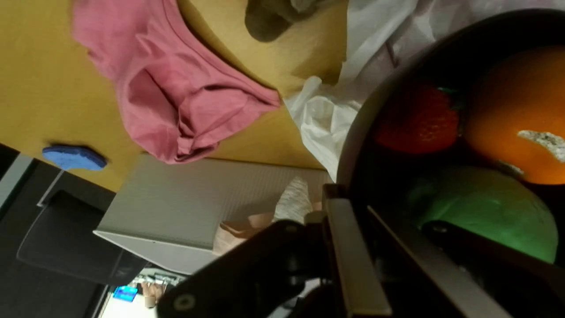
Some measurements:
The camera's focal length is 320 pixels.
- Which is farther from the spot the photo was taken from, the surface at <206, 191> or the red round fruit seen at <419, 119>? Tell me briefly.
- My answer is the surface at <206, 191>.
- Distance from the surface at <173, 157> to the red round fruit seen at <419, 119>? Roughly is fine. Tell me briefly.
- ~35 centimetres
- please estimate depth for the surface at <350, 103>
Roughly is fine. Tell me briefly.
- 28 centimetres.
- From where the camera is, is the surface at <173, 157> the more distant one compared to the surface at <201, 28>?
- Yes.
